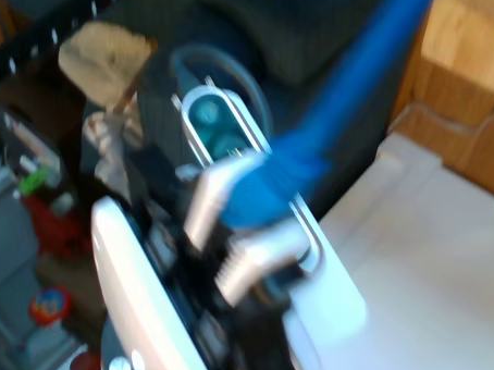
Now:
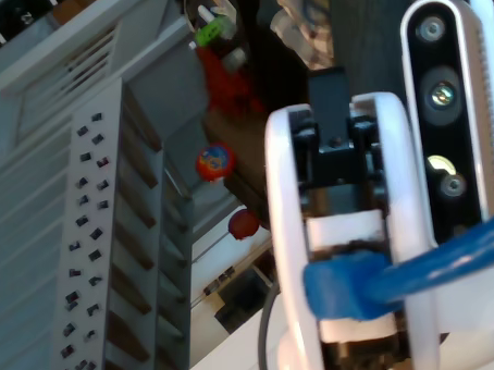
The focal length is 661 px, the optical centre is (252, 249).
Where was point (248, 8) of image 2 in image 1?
[71, 157]
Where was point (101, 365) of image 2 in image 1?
out of view
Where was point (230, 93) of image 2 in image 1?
[60, 236]
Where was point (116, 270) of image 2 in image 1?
out of view
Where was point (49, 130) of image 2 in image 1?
out of view
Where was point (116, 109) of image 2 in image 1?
out of view
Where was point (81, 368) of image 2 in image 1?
out of view
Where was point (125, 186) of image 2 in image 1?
out of view
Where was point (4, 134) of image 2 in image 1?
out of view
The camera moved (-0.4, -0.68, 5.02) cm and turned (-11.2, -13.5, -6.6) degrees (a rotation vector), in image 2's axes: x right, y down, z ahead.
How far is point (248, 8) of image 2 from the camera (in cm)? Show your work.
Same point in image 1: (71, 157)
Lens distortion: small
Without the rotation = (71, 157) rotated by (11.2, 13.5, 6.6) degrees = (246, 13)
Disparity in y = 13 - 8 = 5 px, too small to triangulate
Depth by eye: about 285.4 cm
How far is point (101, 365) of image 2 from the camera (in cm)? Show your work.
Same point in image 1: out of view, so can't triangulate
Depth by eye: about 290.5 cm
